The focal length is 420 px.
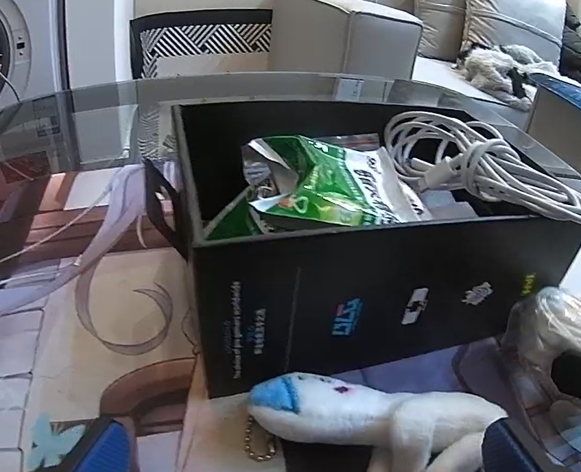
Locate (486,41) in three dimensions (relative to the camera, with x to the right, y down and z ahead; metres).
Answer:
(0.634, -0.673, 1.193)

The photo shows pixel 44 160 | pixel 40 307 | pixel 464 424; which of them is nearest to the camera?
pixel 464 424

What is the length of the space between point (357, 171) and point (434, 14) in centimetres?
143.7

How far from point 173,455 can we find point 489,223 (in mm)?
140

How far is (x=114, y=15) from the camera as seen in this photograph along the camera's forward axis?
0.89m

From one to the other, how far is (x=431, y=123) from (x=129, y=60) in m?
1.34

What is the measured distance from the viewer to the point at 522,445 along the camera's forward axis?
0.259 feet

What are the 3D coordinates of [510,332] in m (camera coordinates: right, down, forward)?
(0.105, 0.043, 0.178)

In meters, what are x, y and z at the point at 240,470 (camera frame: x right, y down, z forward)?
(-0.018, 0.081, 0.129)

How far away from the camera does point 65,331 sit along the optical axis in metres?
0.17

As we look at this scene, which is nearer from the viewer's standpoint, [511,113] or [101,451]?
[101,451]

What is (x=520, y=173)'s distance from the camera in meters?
0.17

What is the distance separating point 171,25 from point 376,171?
1.48m

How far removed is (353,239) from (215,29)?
156.2 cm

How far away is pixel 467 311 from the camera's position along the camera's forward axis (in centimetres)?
16.8

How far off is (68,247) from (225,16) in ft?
4.81

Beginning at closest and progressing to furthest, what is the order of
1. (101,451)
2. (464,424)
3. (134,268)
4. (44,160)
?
(101,451), (464,424), (134,268), (44,160)

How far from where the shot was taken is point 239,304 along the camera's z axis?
0.13 m

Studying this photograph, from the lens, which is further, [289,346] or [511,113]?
[511,113]

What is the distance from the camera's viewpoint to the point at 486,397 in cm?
16.0

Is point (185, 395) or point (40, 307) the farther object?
point (40, 307)

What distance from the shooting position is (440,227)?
0.13 meters

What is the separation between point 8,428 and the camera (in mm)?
128
